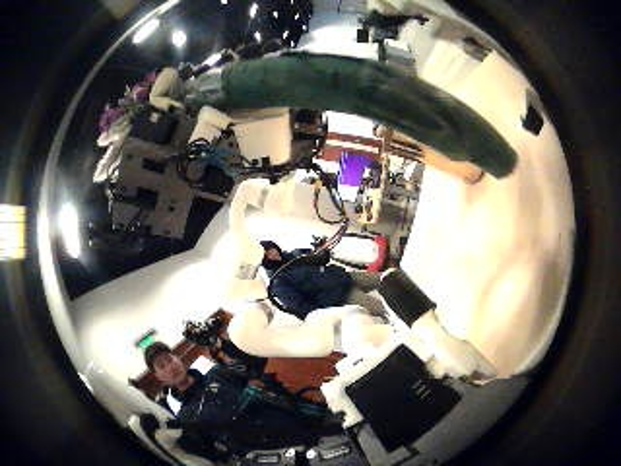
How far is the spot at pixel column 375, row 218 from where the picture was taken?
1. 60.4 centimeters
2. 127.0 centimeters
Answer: 2. 127.0 centimeters
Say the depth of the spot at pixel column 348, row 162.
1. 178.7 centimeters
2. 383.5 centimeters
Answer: 1. 178.7 centimeters
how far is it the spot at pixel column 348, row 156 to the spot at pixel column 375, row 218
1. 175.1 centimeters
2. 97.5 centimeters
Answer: 2. 97.5 centimeters
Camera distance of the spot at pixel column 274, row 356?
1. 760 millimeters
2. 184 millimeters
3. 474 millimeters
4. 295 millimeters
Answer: 4. 295 millimeters
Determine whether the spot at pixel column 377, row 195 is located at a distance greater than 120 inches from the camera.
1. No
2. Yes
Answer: 1. No
